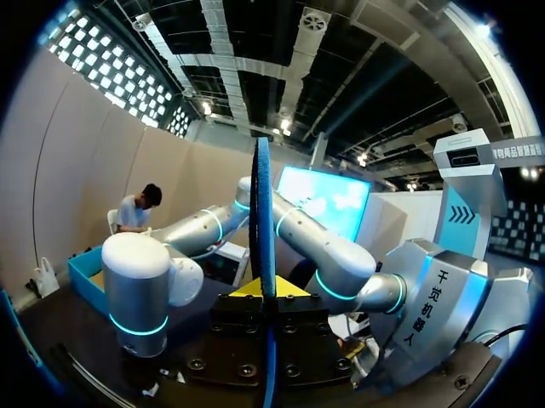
Between the surface at (x=271, y=108) and the surface at (x=374, y=199), the one lying at greater depth is the surface at (x=271, y=108).
The surface at (x=307, y=130) sits 6.46 m from the camera.
The distance from the camera to the surface at (x=213, y=58) comes out to 3.17 m.
From the look of it, the surface at (x=276, y=128) is 6.97 m from the camera.
With the surface at (x=344, y=272) set to zero depth, the surface at (x=306, y=156) sits at 7.00 m.
